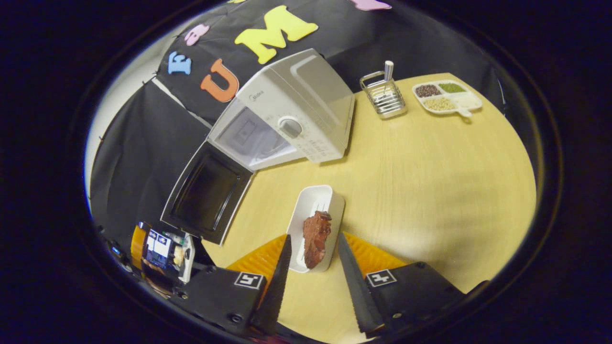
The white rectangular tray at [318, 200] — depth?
Estimated at 25.7 centimeters.
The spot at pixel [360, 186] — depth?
Estimated at 23.8 centimeters.
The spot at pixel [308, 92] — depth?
Estimated at 22.7 centimeters.
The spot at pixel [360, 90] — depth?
Estimated at 49.5 centimeters.
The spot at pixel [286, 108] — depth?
Estimated at 21.3 centimeters.
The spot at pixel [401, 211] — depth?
Estimated at 16.7 centimeters.
